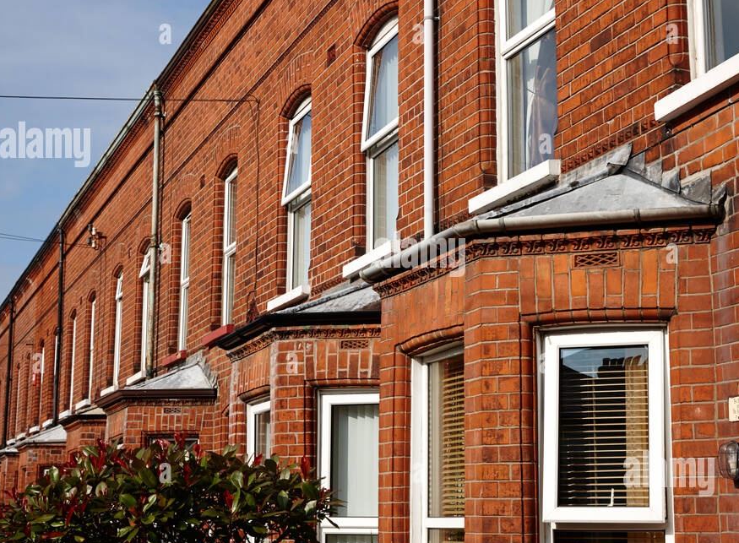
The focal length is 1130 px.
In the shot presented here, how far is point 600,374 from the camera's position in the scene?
20.9 ft

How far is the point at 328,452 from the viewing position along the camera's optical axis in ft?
31.8

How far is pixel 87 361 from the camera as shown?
24.7 m

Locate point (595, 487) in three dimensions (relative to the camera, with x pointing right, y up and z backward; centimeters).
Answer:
(127, -121, -627)

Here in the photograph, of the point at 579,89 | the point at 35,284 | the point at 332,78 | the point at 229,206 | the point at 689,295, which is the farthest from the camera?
the point at 35,284

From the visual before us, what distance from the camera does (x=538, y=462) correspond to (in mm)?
6346

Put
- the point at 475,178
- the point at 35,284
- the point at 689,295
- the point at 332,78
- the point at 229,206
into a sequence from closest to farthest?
the point at 689,295 → the point at 475,178 → the point at 332,78 → the point at 229,206 → the point at 35,284

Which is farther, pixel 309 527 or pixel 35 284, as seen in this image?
pixel 35 284

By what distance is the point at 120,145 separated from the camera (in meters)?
21.6

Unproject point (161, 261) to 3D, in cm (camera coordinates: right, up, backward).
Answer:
(-328, 16, -1805)

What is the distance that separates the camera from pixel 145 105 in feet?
63.8

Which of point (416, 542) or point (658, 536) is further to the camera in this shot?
point (416, 542)

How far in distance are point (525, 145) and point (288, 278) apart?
16.5 feet

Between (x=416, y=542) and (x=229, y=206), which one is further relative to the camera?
(x=229, y=206)

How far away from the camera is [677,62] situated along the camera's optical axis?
21.8ft

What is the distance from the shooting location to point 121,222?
21880 millimetres

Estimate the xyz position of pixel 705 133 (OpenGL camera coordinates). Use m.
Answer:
(1.89, 0.78, -6.31)

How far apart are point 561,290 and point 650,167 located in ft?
3.43

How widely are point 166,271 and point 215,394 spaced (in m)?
4.07

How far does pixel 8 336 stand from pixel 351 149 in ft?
102

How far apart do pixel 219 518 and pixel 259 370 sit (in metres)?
2.72

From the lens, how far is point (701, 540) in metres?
5.94

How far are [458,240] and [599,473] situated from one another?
1.58m
